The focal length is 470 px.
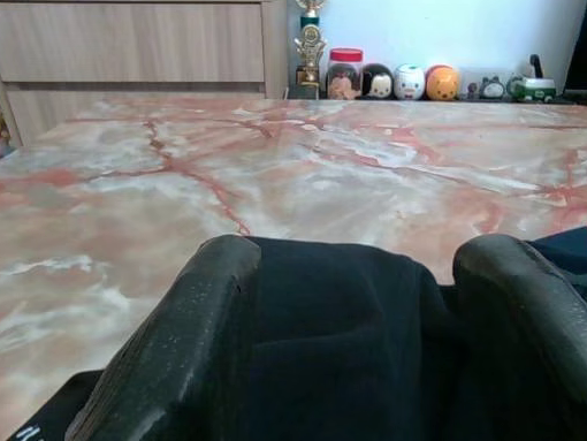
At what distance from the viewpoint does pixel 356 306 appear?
0.513 feet

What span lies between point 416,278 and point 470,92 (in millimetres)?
1409

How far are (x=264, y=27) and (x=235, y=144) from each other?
0.41 meters

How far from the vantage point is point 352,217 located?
0.42 metres

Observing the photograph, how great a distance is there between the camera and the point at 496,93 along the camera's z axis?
1.41 m

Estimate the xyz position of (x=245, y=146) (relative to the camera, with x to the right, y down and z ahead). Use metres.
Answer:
(-0.060, -0.093, 0.596)

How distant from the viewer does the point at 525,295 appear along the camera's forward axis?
0.233ft

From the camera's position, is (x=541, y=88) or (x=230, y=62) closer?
(x=230, y=62)

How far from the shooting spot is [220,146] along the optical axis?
597mm

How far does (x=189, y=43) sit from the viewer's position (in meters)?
0.92

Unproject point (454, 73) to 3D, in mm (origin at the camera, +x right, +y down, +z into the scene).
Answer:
(483, -444, 1372)

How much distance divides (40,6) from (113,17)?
132 millimetres

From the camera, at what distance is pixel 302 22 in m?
1.37

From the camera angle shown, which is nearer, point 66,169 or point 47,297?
point 47,297

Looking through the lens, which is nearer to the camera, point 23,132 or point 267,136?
point 267,136

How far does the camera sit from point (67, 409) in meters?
0.20

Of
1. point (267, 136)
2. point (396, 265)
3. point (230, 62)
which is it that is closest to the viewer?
point (396, 265)

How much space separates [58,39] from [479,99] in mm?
1148

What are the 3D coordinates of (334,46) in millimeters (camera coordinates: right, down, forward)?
(127, -539, 1439)

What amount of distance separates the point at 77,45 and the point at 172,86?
7.43 inches

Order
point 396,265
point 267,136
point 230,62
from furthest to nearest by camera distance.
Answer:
point 230,62 → point 267,136 → point 396,265

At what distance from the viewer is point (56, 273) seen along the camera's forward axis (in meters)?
0.35

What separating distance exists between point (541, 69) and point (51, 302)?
1.55m
